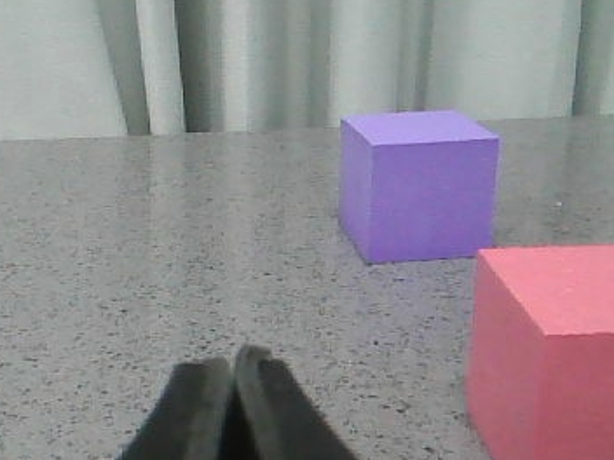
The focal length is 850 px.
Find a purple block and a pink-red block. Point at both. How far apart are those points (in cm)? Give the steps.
Purple block: pixel (419, 183), depth ≈ 40.0 cm
Pink-red block: pixel (611, 373), depth ≈ 22.4 cm
Difference in the image plane ≈ 5.8 cm
Depth difference = 40.0 - 22.4 = 17.6 cm
Total distance = √(difference in the image plane² + depth difference²) = √(5.8² + 17.6²) = 18.5 cm
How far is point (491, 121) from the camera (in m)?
0.67
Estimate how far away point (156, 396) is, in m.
0.31
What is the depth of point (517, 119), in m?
0.68
